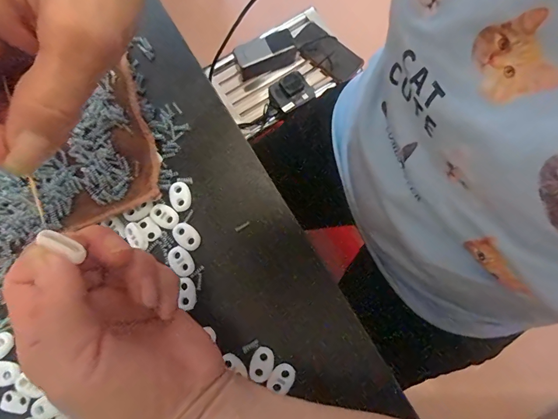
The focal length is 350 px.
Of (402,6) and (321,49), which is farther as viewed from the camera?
(321,49)

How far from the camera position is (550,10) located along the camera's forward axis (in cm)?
15.7

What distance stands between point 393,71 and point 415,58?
0.03 metres

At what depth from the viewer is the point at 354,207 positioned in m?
0.38

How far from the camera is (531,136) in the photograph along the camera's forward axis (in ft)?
0.59

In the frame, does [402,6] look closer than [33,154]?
No

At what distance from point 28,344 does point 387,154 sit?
0.974 ft

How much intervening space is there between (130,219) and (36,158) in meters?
0.12

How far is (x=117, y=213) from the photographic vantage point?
0.26 metres

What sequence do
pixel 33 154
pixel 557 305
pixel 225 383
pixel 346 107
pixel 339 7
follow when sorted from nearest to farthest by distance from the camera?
pixel 33 154 < pixel 225 383 < pixel 557 305 < pixel 346 107 < pixel 339 7

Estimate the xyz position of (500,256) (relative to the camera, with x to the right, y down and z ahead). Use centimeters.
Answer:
(15.3, 3.2, 24.2)

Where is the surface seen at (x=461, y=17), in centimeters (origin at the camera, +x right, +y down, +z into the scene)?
(10.1, -10.6, 19.3)

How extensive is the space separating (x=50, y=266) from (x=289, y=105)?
2.032 feet

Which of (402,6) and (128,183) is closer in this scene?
(402,6)

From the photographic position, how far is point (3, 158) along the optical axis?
0.466 feet

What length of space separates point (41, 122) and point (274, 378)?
196 millimetres

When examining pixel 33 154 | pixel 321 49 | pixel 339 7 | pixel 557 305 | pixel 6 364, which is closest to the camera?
pixel 33 154

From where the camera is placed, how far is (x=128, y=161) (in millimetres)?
269

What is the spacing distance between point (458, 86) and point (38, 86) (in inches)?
8.48

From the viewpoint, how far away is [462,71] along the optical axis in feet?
0.67

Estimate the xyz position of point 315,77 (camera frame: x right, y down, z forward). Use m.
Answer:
(0.081, -0.289, 0.768)

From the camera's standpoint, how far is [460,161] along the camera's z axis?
0.23 meters

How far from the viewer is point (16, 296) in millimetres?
168
